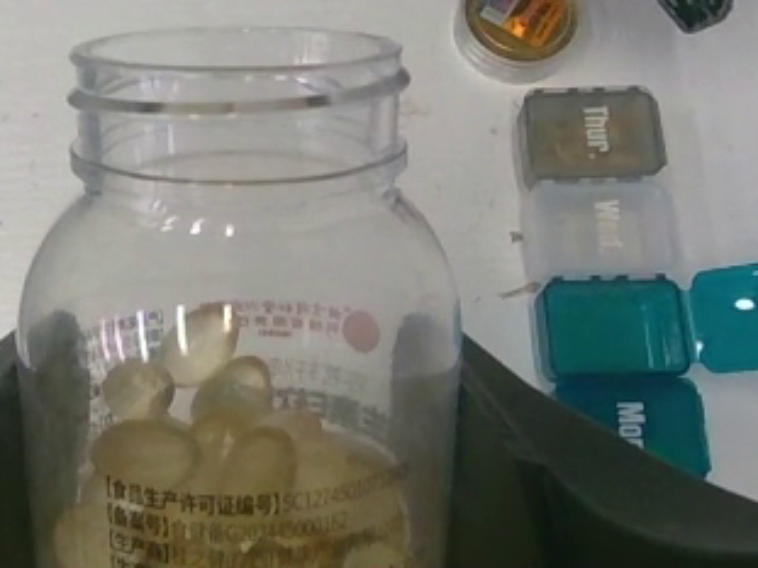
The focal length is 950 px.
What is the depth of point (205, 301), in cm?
8.7
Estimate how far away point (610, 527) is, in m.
0.068
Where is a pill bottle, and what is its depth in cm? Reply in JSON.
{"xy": [240, 332], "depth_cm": 8.7}
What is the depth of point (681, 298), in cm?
26.3
